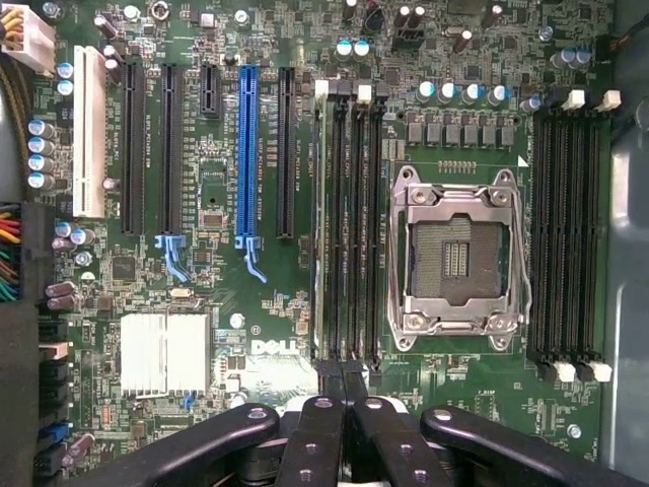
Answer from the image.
Operator: Ignore everything else; how wide is the heatsink located at column 165, row 347?
Robot: 4.5 cm
Operator: What is the depth value of the motherboard?
Robot: 21.5 cm
Operator: How far from the camera would you say the heatsink located at column 165, row 347 is?
Robot: 20.9 cm
